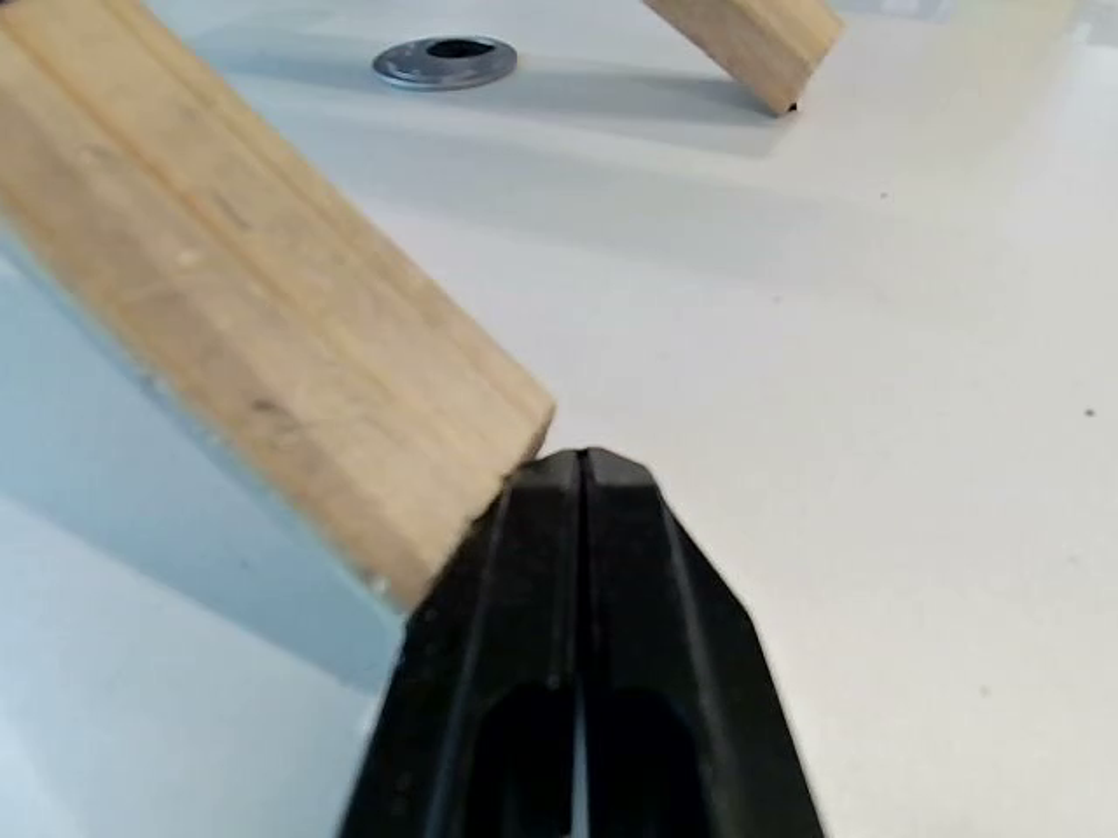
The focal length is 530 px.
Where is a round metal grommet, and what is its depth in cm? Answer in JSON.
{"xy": [446, 65], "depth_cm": 22.6}
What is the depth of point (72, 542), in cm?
9.3
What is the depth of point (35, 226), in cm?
7.5
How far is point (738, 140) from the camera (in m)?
0.186
